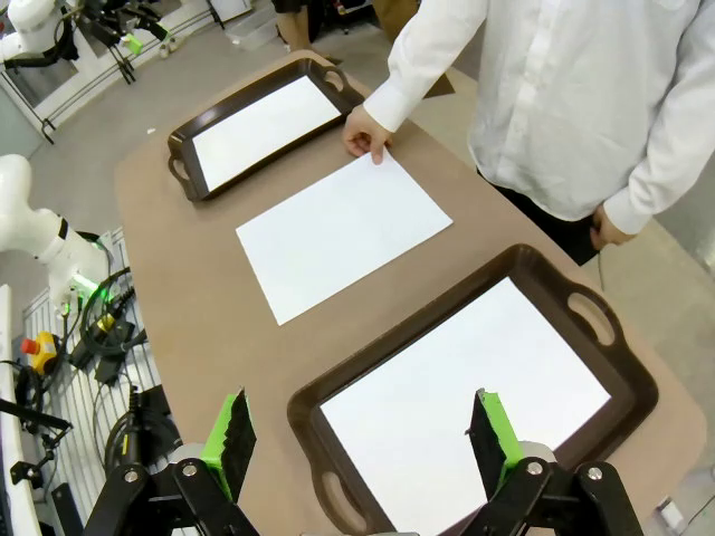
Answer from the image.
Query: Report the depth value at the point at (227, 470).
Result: 101 mm
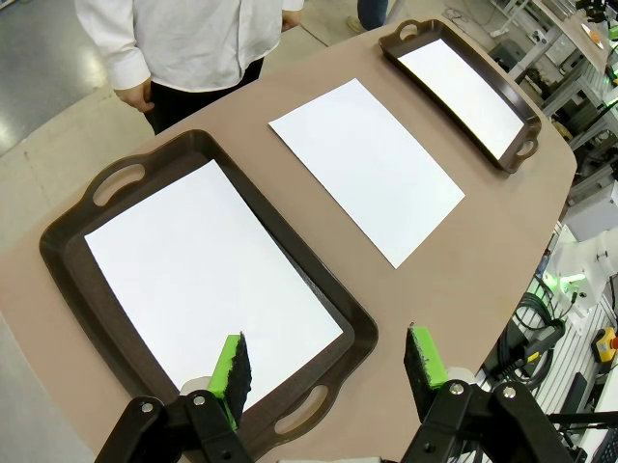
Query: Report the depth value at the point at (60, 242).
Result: 382 mm
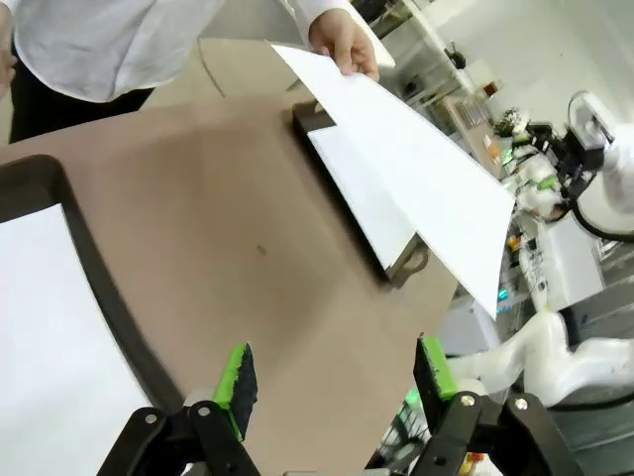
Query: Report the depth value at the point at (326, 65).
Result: 407 mm
